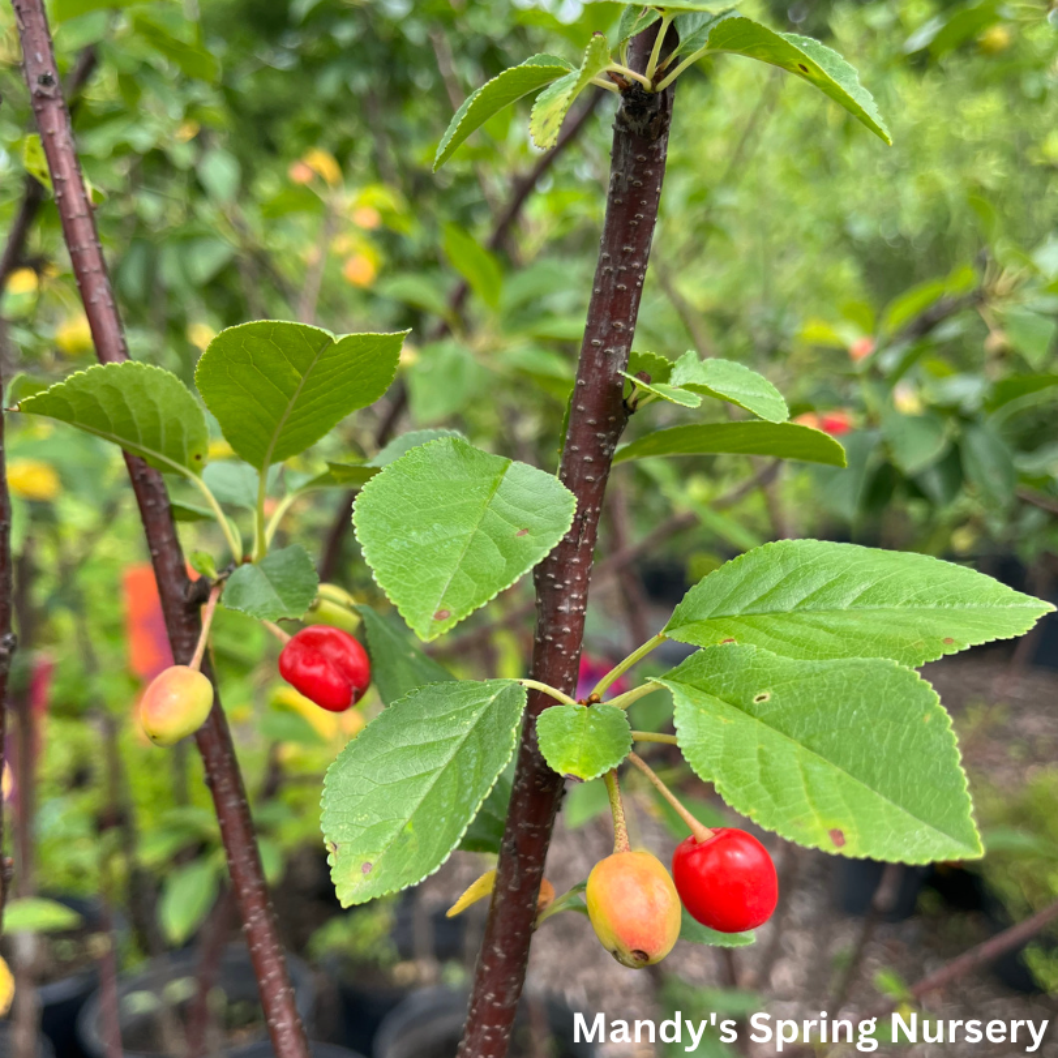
Prompt: What does the green leaf located at (849, 603) measure lengthwise? Measure in cm.
Response: 5.9 centimetres or so.

Prompt: Ignore everything else; how wide is the ripe red cherry located at (725, 881)? Measure in cm.
Response: The ripe red cherry located at (725, 881): about 1.6 centimetres.

Prompt: Jaw opening for the yellow-orange unripe cherry located at (634, 908)? Measure in cm.
Response: My estimate is 1.4 centimetres.

Prompt: How far is the green leaf located at (849, 603) from where the picture was taken? Measure in cm.
Response: It's about 19.9 centimetres away.

